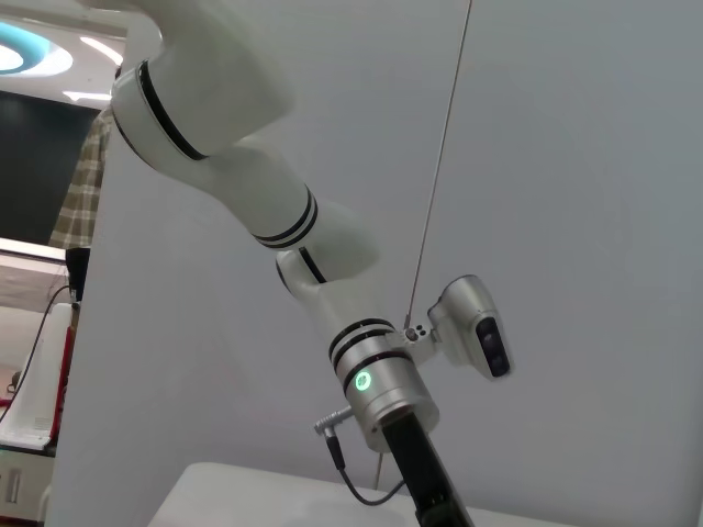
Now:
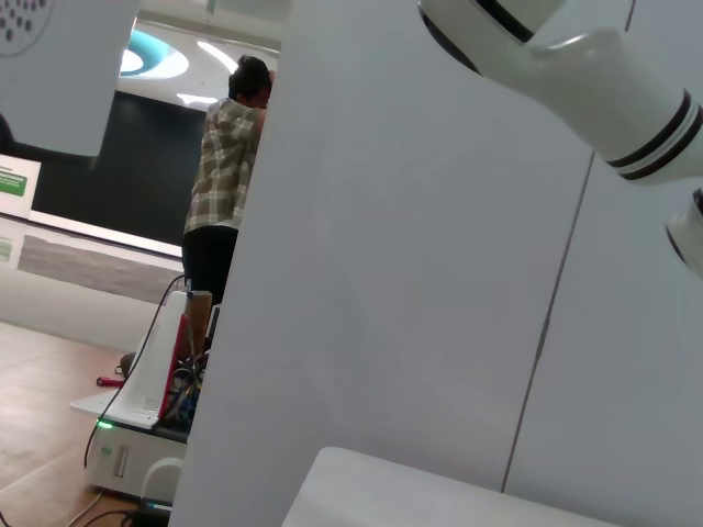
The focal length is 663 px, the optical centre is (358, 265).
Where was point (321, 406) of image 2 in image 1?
[189, 421]
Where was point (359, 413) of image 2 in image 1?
[229, 424]
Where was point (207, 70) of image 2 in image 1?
[93, 66]
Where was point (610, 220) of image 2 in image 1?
[462, 216]
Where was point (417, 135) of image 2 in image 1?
[271, 139]
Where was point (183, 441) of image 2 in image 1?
hidden
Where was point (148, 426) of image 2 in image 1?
[40, 447]
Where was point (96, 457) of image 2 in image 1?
out of view
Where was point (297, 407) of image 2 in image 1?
[164, 424]
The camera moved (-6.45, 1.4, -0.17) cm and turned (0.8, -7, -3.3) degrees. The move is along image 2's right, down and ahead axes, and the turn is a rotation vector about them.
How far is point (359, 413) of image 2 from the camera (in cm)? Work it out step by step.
In image 1: (229, 424)
Lens distortion: small
Corrected for the turn = (229, 424) rotated by (-0.8, 7, 3.3) degrees = (302, 426)
Shift in x = 302 - 359 = -57 px
Pixels from centre = 302 - 358 = -56 px
Depth = (focal length * move right - pixels from centre * move ahead) / shift = (663 * (-6.45) - (-56) * (-0.17)) / (-57) = (-4276.35 - 9.52) / (-57) = -4285.87 / (-57) = 75.2 cm
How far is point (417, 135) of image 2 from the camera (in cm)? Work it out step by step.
In image 1: (271, 139)
Lens distortion: small
Corrected for the turn = (271, 139) rotated by (-0.8, 7, 3.3) degrees = (360, 147)
Shift in x = 360 - 417 = -57 px
Pixels from centre = 360 - 358 = 2 px
Depth = (focal length * move right - pixels from centre * move ahead) / shift = (663 * (-6.45) - 2 * (-0.17)) / (-57) = (-4276.35 - (-0.34)) / (-57) = -4276.01 / (-57) = 75.0 cm
